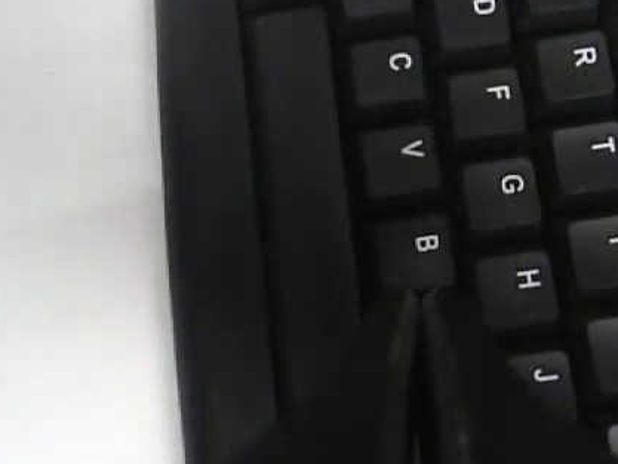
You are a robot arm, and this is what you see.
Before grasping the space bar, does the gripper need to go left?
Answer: Yes
